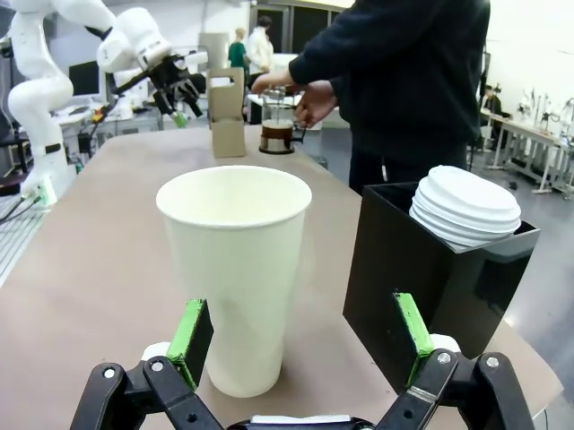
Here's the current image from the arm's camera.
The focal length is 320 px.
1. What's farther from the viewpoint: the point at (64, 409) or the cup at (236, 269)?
point at (64, 409)
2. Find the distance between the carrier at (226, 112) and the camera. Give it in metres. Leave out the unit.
0.854
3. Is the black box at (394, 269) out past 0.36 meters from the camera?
No.
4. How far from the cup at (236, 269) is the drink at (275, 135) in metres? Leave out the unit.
0.732
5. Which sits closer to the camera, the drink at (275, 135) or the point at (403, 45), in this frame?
point at (403, 45)
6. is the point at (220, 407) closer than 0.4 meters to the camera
Yes.
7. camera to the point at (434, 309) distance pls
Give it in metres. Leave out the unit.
0.198
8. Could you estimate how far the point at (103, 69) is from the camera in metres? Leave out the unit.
0.667
